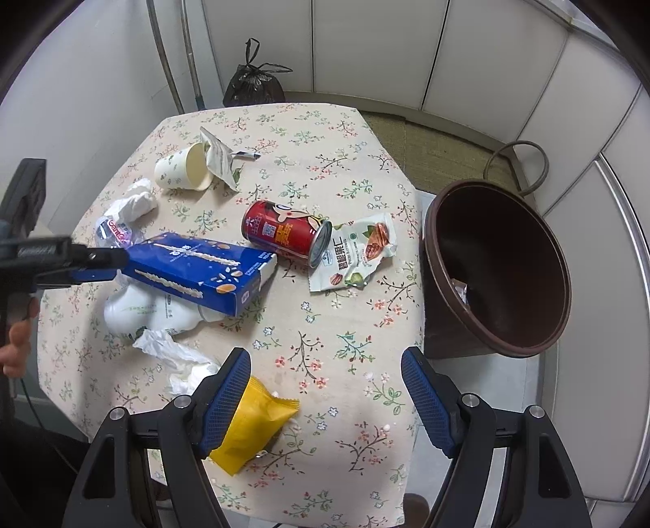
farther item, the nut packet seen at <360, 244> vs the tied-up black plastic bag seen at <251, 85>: The tied-up black plastic bag.
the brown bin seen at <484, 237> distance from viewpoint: 15 inches.
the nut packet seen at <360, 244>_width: 3 inches.
